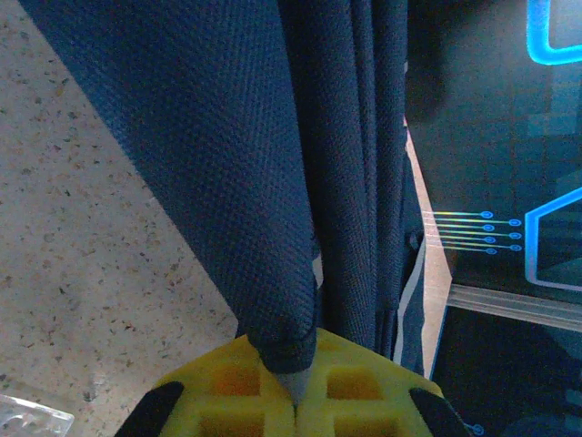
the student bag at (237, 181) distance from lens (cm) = 5.3
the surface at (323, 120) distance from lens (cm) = 8.2
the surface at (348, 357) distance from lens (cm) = 7.3
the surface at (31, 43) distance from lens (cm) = 14.1
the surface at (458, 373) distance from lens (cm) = 72.6
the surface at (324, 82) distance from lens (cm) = 7.9
